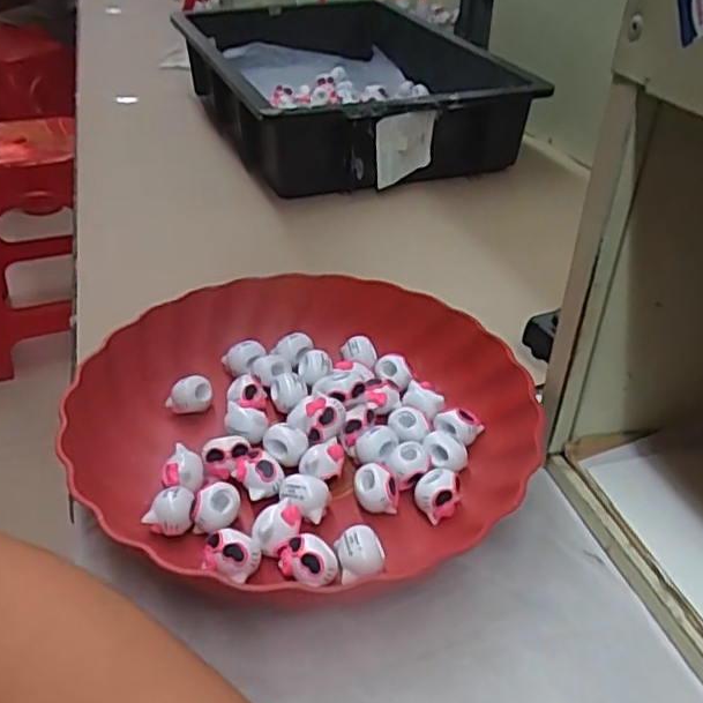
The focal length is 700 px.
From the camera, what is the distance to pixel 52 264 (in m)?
1.877

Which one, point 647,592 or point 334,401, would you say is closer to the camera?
point 647,592

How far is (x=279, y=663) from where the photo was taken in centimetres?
30.5

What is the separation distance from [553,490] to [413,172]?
422mm

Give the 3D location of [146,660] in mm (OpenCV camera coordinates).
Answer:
(-65, 98, 224)

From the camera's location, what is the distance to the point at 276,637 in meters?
0.315

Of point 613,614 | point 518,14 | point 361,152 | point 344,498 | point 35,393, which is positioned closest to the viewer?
point 613,614

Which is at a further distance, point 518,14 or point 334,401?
point 518,14

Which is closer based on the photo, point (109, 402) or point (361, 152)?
point (109, 402)

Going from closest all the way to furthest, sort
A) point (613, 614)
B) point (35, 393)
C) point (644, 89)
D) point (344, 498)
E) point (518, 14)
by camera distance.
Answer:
point (644, 89)
point (613, 614)
point (344, 498)
point (518, 14)
point (35, 393)

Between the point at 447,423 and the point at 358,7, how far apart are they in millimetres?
666

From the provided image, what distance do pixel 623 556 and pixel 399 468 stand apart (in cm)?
11.9

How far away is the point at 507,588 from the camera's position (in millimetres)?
335

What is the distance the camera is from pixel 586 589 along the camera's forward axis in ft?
1.110

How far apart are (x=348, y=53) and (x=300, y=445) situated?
74.0 cm

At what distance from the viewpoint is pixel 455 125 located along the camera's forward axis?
686 millimetres

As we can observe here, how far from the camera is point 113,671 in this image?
0.218 metres

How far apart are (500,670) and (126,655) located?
163mm

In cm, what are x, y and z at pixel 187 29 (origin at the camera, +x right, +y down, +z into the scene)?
(-22.4, -43.9, 95.9)

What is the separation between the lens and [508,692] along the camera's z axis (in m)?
0.295

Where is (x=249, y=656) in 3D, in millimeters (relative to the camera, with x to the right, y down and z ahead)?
(-44, 133, 307)

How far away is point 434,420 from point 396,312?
3.33 inches

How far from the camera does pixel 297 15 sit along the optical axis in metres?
0.882
